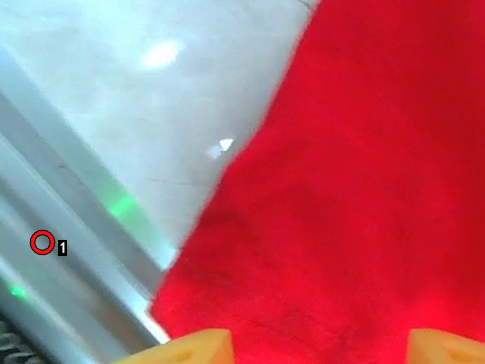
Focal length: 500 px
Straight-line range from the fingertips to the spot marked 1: nine centimetres.
